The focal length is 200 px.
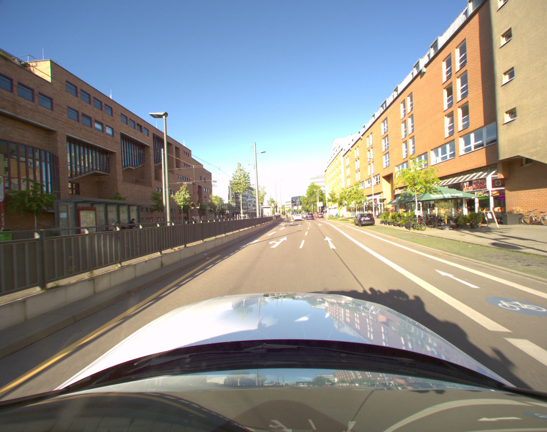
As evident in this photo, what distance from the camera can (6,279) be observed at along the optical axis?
2.83 metres

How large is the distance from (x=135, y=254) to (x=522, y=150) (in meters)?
22.2

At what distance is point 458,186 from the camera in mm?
19055

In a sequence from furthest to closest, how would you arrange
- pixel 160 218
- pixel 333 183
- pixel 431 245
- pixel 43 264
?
pixel 333 183, pixel 160 218, pixel 431 245, pixel 43 264

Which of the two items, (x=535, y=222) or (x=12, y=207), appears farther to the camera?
(x=12, y=207)

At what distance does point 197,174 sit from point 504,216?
7237 cm

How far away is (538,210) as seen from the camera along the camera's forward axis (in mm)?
13983

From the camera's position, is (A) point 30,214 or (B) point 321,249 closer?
(B) point 321,249

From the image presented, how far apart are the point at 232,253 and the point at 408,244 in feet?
30.1

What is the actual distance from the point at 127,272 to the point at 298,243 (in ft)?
27.8

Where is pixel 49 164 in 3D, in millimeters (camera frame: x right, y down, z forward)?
(-25931, -5688, 23251)

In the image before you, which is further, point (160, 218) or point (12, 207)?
point (160, 218)

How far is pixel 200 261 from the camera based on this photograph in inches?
285

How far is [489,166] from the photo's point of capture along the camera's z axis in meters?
17.4

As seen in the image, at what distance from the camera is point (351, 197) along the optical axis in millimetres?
30384

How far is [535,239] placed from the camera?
8.94m

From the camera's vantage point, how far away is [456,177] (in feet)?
68.1

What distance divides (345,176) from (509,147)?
44.7 m

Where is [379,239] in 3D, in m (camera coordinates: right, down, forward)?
(6.49, 1.55, 13.05)

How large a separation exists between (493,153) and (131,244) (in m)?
24.1

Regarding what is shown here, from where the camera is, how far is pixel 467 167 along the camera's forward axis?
1861cm

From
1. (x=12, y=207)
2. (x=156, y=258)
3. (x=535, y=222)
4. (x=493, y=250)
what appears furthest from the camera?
(x=12, y=207)

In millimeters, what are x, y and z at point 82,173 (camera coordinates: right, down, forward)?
(-28033, -5860, 29496)
